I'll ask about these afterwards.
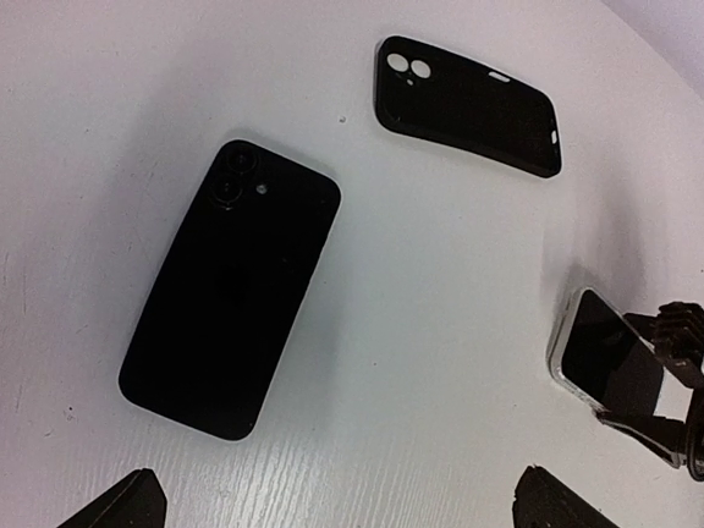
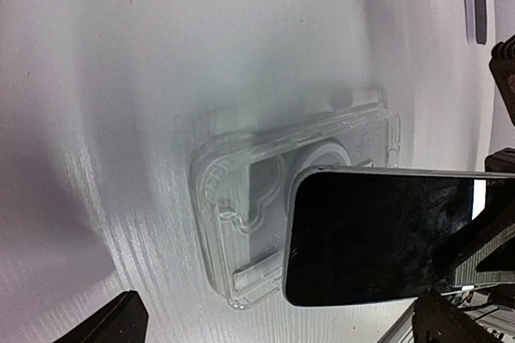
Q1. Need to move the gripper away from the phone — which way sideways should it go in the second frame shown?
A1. left

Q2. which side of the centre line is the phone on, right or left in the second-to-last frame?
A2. left

